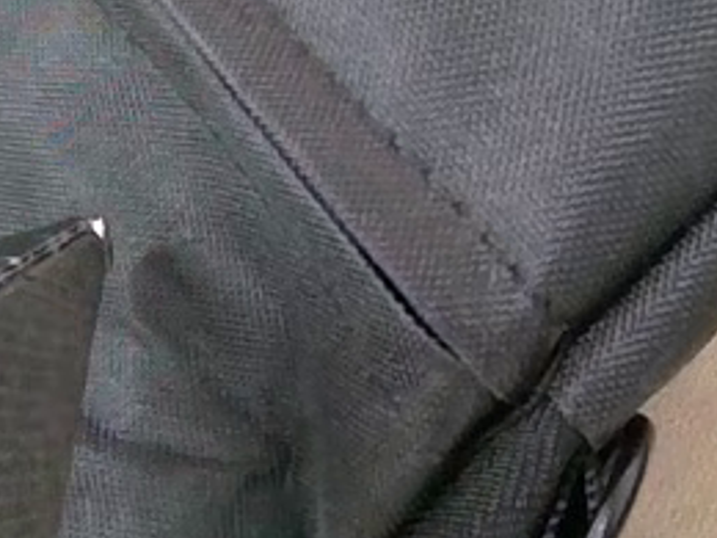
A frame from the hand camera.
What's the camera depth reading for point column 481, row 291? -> approx. 3.6 inches
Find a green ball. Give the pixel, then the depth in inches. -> green ball not visible
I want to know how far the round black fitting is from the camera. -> approx. 4.0 inches
